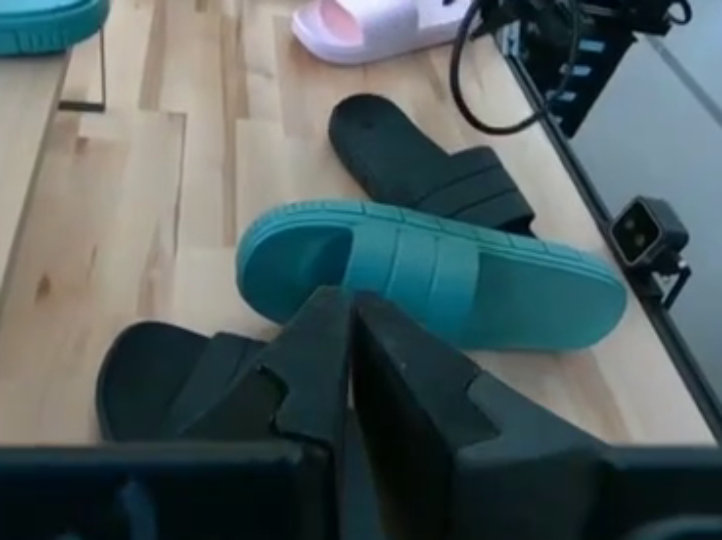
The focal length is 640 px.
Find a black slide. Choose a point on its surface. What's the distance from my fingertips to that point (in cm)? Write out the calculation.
Where the fingertips would meet: pixel (349, 314), depth: about 11.0 cm
Black slide: pixel (456, 186), depth: about 47.8 cm
Forward = object depth - fingertip depth = 47.8 - 11.0 = 36.8 cm
Right of the fingertips: about 11.5 cm
Down from the fingertips: about -3.2 cm
Total distance = sqrt(forward^2 + right^2 + down^2) = sqrt(36.8^2 + 11.5^2 + (-3.2)^2) = 38.7 cm
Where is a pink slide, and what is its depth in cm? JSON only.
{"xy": [370, 22], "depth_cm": 64.8}
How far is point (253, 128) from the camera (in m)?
0.565
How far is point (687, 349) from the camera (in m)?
0.445
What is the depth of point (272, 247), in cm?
35.0
